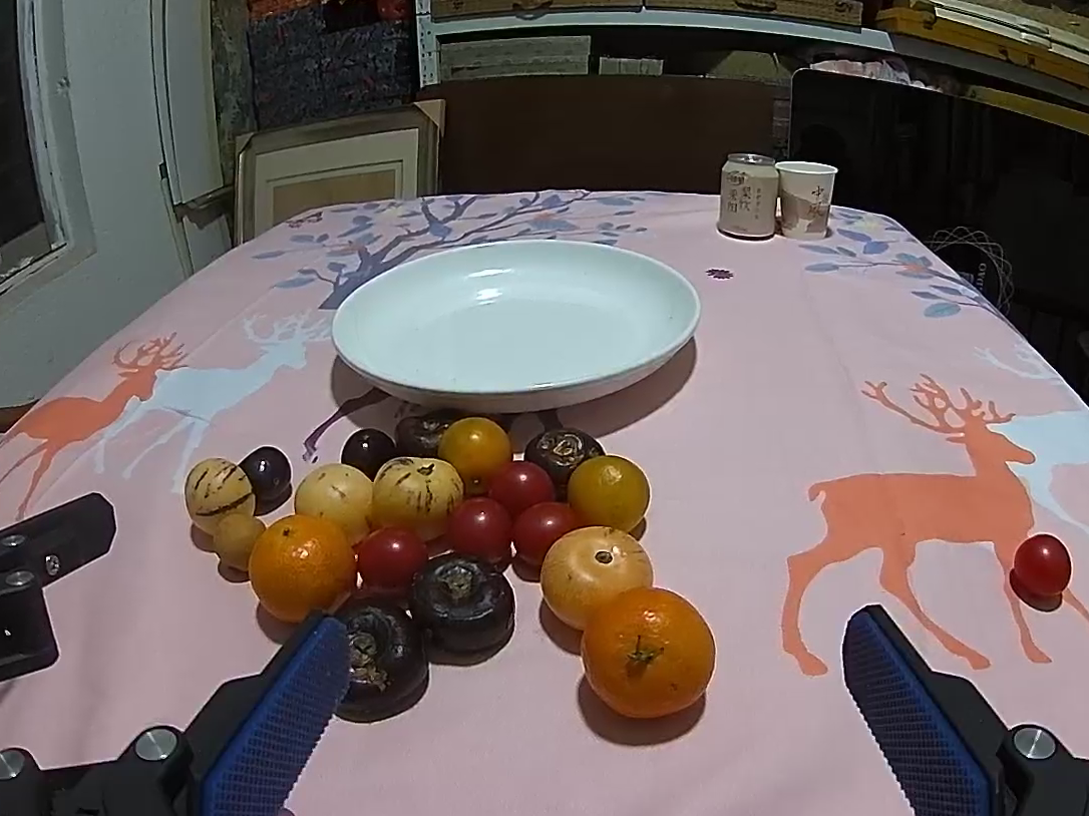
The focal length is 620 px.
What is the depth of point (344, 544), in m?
0.239
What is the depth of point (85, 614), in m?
0.220
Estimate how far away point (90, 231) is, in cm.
105.7
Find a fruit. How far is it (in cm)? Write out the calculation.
Location: (647, 642)
Opposite edges: (582, 653), (714, 653)
Span in pixels = 714 - 582 = 132 px
Real span ≈ 4.4 cm
Distance from the camera = focal length * real span / span in pixels = 620 * 4.4 / 132 = 20.7 cm
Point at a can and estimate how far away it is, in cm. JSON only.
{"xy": [747, 202], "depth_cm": 63.2}
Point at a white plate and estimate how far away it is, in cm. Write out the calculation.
Location: (496, 325)
Opposite edges: (334, 341), (699, 311)
Span in pixels = sqrt((699 - 334)^2 + (341 - 311)^2) = 366 px
Real span ≈ 24.9 cm
Distance from the camera = focal length * real span / span in pixels = 620 * 24.9 / 366 = 42.2 cm
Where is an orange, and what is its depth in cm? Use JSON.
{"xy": [302, 560], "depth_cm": 22.1}
